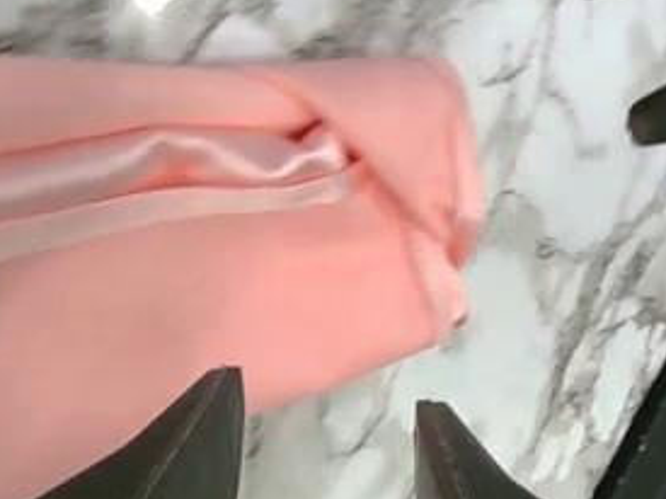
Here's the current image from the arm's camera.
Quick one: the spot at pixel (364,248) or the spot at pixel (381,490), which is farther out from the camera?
spot at pixel (381,490)
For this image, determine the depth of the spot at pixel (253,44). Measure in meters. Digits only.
0.237
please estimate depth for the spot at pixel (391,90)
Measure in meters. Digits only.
0.246
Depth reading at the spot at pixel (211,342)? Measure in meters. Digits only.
0.223
